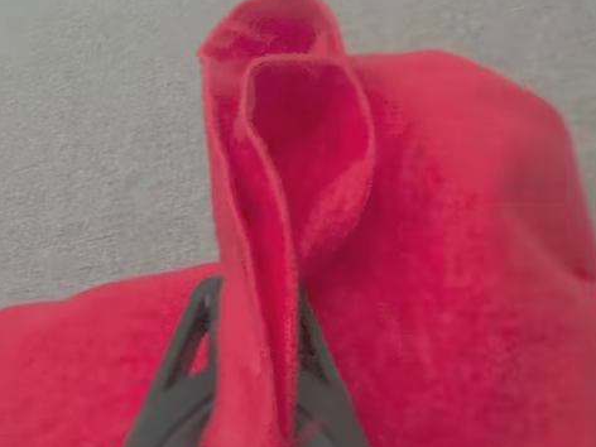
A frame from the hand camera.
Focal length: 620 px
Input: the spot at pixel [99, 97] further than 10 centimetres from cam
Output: Yes
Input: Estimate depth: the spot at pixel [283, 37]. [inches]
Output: The depth is 4.8 inches.
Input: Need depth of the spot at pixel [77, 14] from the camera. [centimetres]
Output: It's roughly 36.9 centimetres from the lens.
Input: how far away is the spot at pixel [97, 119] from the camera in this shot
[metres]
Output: It's 0.287 metres away.
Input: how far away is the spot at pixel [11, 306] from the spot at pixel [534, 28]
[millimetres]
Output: I'd say 204 millimetres.
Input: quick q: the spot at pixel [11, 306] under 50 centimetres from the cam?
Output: Yes
